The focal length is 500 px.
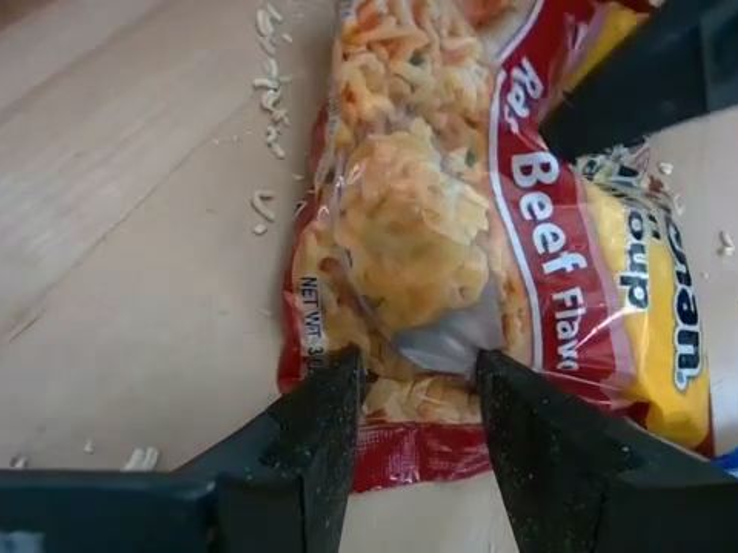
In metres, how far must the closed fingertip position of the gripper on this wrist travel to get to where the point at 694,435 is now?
0.065

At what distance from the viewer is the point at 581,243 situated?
0.107 m

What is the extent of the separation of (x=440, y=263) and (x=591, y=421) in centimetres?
4.1

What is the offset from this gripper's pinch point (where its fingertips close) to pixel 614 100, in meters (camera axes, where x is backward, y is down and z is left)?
(-0.004, -0.060, -0.046)

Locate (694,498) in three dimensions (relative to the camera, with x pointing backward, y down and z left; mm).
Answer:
(-44, 20, -29)

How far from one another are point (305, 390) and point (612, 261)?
7.2 cm

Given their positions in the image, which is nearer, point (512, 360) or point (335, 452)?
point (335, 452)

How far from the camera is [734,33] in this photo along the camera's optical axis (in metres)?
0.100

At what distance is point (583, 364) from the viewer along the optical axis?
10.3 cm

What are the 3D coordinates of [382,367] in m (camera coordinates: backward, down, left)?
(-0.107, 0.020, -0.003)

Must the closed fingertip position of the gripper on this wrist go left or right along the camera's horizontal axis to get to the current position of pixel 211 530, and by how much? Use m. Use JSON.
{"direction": "left", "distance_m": 0.022}

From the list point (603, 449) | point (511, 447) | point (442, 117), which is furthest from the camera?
point (442, 117)

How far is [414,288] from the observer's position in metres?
0.101

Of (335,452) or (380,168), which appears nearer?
(335,452)

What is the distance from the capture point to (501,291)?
101 mm

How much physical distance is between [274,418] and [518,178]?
2.84 inches

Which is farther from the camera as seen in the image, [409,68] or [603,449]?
[409,68]

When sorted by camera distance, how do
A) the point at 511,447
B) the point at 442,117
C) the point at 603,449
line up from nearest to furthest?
the point at 603,449 < the point at 511,447 < the point at 442,117

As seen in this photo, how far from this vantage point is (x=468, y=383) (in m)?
0.106

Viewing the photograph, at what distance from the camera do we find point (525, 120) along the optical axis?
4.52 inches

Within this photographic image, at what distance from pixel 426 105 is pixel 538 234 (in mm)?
38

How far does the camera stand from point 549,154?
112 mm

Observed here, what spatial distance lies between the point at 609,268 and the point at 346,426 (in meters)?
0.066

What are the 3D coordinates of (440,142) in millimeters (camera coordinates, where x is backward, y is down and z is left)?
(-109, -29, -16)

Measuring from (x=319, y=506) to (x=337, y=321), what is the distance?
0.045m

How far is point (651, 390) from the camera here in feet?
0.344
